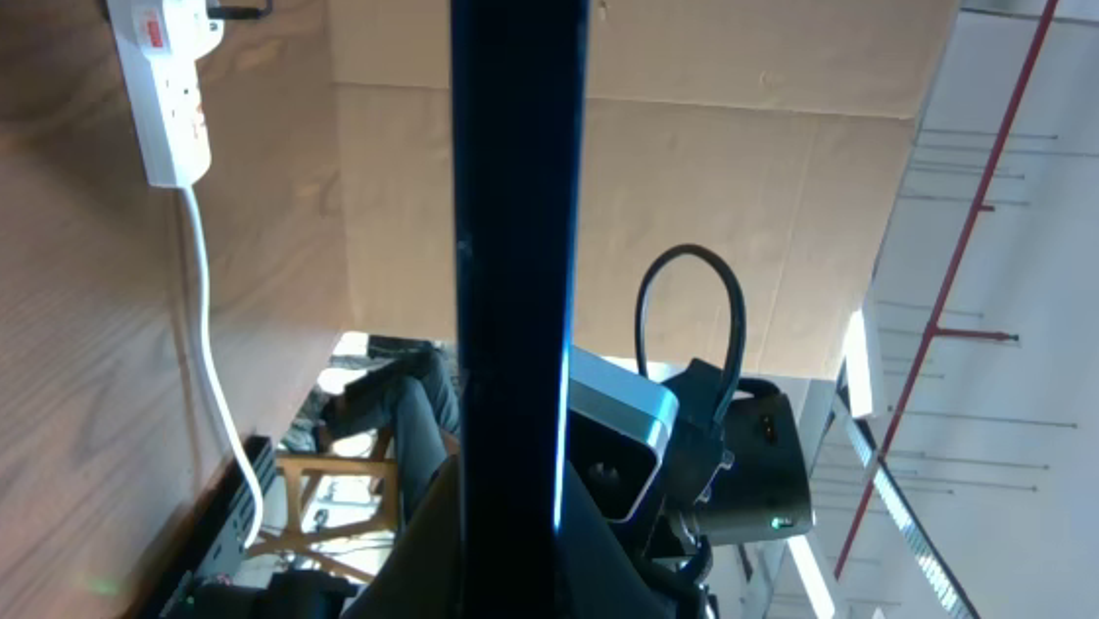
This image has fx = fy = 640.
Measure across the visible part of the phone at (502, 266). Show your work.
Physical size ≈ 1.1 cm
Edges: (457, 266), (573, 266)
Size in pixels = 573 - 457 = 116 px
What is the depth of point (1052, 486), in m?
3.328
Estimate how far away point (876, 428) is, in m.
3.481
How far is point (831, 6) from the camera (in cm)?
76.3
